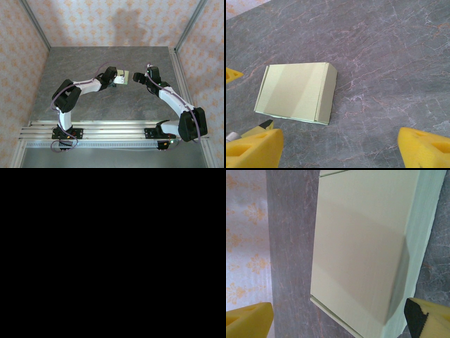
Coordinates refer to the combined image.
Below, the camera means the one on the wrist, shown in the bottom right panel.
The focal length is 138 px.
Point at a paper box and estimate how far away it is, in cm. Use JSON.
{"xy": [362, 247], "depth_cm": 11.1}
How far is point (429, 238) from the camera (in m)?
0.11
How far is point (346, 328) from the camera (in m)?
0.13
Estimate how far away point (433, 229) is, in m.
0.11
